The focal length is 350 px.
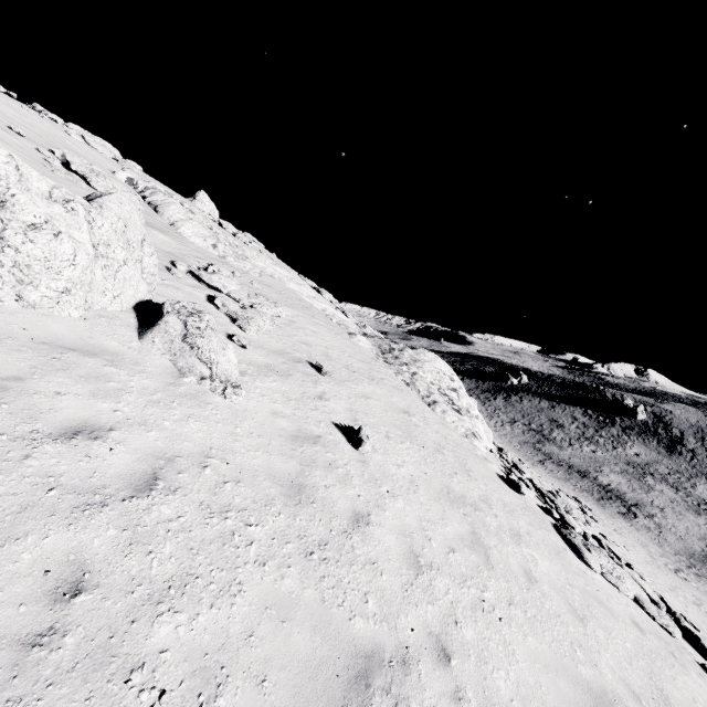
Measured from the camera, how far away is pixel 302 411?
8375 mm

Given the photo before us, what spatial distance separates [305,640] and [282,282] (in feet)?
67.2

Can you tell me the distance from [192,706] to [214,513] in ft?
6.40

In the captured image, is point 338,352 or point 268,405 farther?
point 338,352

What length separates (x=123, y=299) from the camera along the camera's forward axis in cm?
788

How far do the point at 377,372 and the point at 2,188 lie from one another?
1252 cm

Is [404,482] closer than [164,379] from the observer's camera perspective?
No

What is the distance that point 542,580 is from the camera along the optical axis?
762cm

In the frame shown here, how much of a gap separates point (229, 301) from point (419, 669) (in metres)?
10.6

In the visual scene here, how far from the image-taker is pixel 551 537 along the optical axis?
1084 cm

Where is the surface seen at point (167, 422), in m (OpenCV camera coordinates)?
(-2.93, 1.09, 5.56)

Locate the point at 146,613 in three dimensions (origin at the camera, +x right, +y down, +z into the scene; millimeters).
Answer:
(-1863, 2340, 3180)

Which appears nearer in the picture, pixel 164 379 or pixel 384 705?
pixel 384 705

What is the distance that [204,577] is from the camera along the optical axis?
3736 mm

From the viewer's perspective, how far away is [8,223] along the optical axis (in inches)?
216

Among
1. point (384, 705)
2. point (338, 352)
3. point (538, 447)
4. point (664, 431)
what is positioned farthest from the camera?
point (664, 431)

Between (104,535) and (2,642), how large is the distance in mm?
1054

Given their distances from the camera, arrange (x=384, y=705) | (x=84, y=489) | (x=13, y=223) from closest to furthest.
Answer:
1. (x=384, y=705)
2. (x=84, y=489)
3. (x=13, y=223)

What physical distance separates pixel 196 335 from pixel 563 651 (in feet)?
28.7

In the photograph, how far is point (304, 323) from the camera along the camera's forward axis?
16.2 m

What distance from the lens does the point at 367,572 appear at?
16.4ft

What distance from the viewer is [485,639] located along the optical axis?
5098 millimetres

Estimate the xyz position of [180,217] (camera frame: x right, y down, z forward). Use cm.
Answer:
(-909, -718, 1859)
